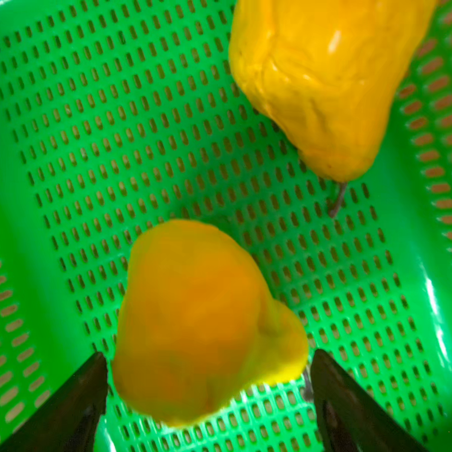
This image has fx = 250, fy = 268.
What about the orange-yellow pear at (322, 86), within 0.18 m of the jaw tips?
Yes
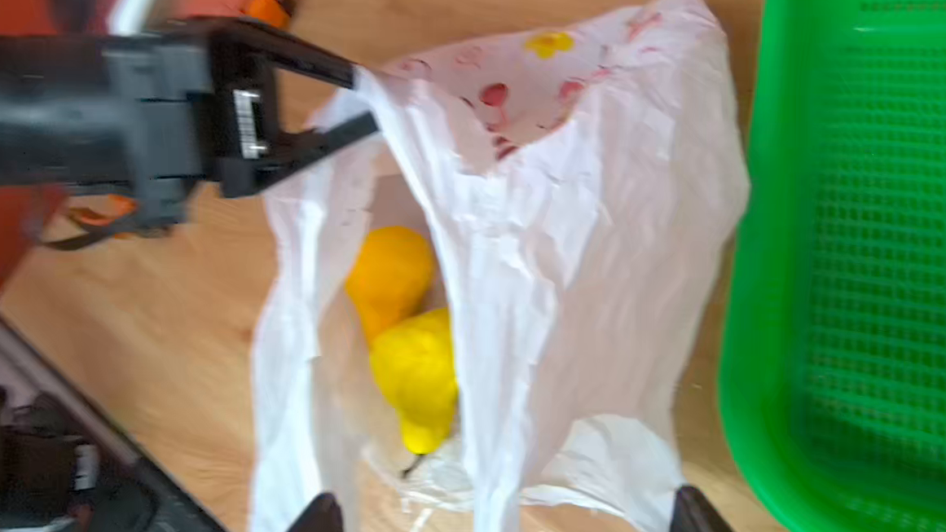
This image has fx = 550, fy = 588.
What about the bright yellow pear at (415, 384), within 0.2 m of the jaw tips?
No
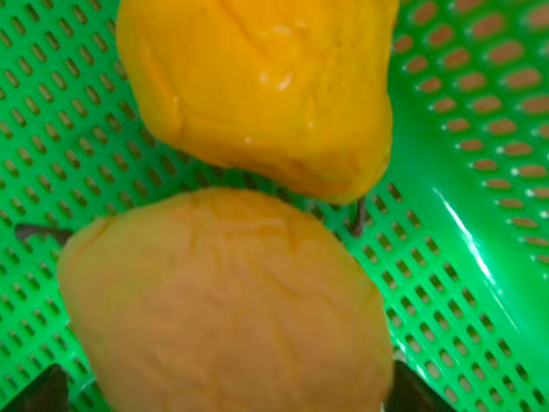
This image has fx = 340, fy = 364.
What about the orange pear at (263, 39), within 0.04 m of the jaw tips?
No
